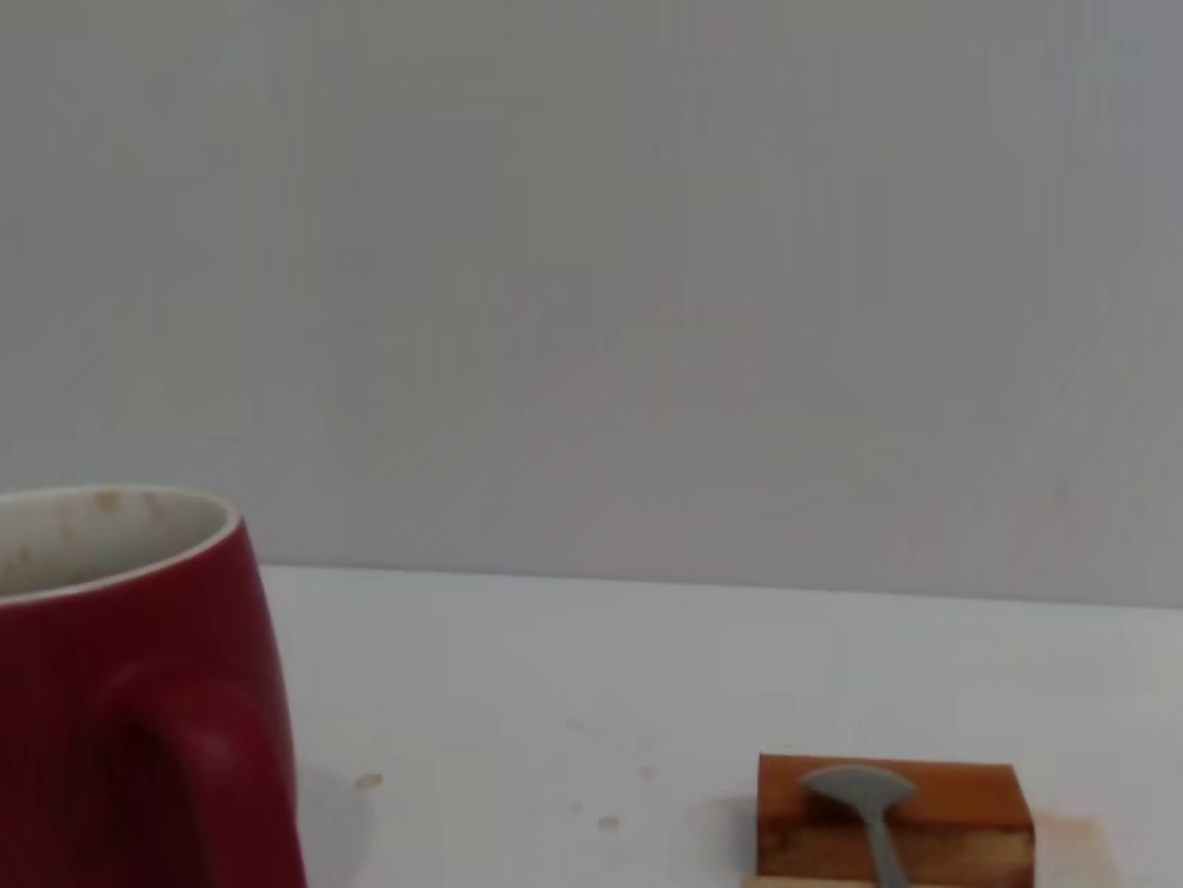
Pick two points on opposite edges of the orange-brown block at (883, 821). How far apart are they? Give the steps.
True span ≈ 6.0 cm
Endpoints: (757, 816), (1034, 828)
Span in pixels = √((1034 − 757)² + (828 − 816)²) = 277 px
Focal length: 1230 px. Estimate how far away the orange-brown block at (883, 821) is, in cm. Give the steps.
Depth = focal length × true span / span in pixels = 1230 × 6.0 / 277 = 26.6 cm
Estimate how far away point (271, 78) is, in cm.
44.4
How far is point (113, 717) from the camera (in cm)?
21.9
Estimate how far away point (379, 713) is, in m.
0.367
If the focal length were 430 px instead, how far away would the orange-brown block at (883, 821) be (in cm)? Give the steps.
Depth = focal length × true span / span in pixels = 430 × 6.0 / 277 = 9.3 cm
